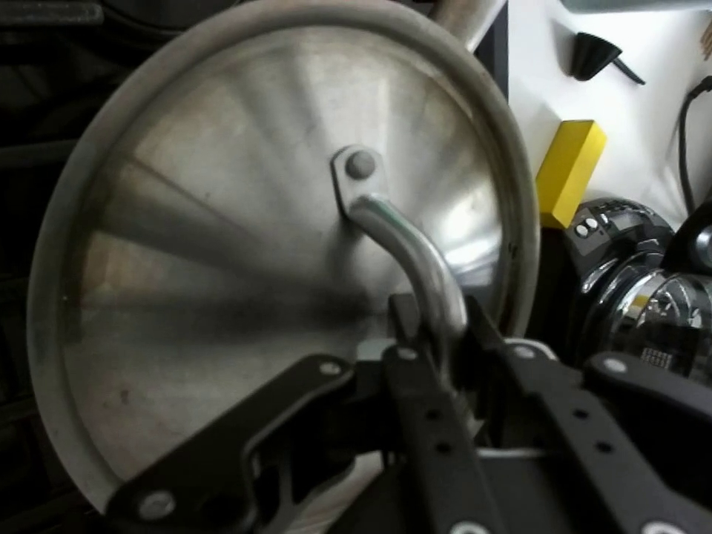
Prompt: From this vantage point, how far off is the spot at (590, 232)? In m, please. A rough figure will do.
Response: 0.44 metres

Prompt: In this picture, how far from the camera is the spot at (80, 262)? In m, please. A rough figure will do.
Response: 0.15 metres

Prompt: Next, the distance between the spot at (389, 77) and the round steel lid at pixel (212, 185). In m, please. A rough figure will do.
Response: 0.07 metres

Prompt: For this image, determine the depth of the spot at (200, 328). In m, please. A rough figure will do.
Response: 0.16 metres

